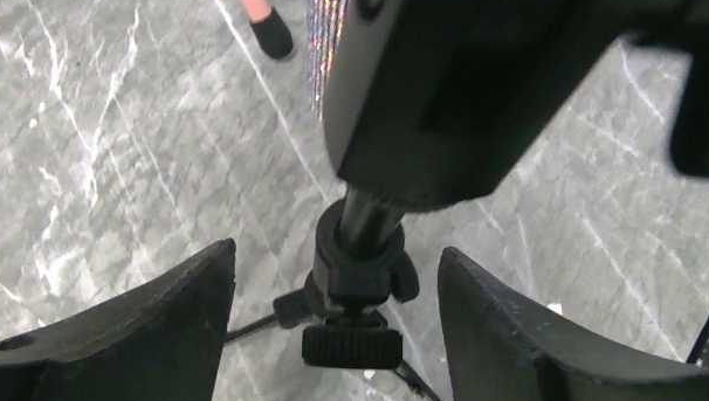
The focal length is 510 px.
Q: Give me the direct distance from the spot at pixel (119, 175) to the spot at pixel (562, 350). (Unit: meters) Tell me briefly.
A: Estimated: 0.256 meters.
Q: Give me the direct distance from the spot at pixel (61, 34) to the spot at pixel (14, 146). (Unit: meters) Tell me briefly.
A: Estimated: 0.074 meters.
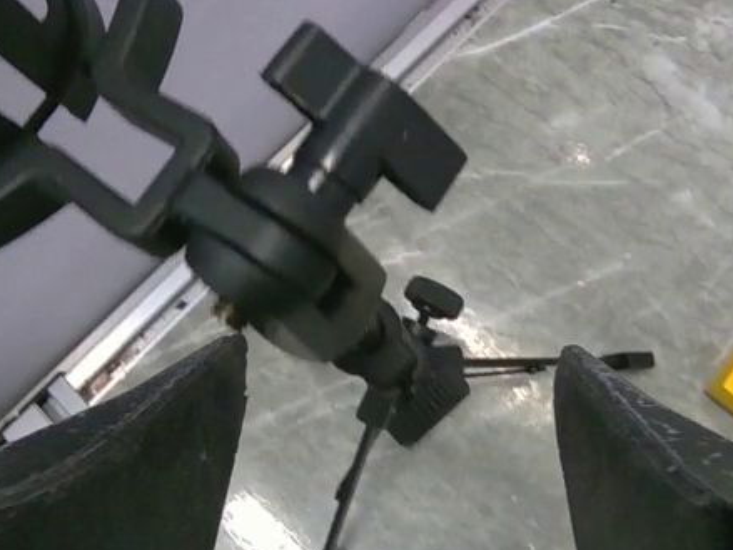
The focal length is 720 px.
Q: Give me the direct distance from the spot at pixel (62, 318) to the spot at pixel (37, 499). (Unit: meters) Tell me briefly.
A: Estimated: 0.305 meters.
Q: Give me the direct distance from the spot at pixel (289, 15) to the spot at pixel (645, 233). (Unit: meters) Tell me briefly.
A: Estimated: 0.187 meters.
